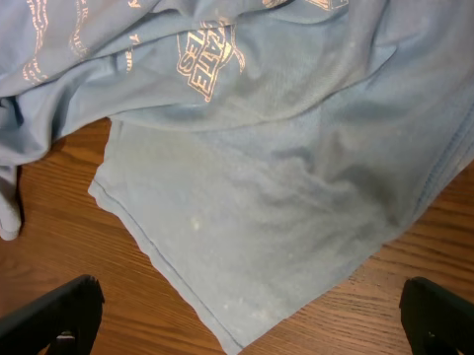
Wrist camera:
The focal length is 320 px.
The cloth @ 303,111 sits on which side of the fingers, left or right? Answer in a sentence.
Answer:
To line up with the cloth @ 303,111, the gripper must shift right.
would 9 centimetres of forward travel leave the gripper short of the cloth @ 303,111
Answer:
Yes
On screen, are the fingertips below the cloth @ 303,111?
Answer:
Yes.
